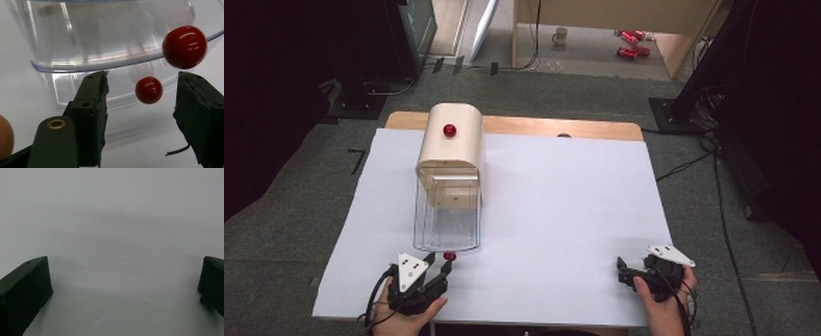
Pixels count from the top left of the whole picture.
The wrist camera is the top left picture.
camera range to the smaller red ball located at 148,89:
13 cm.
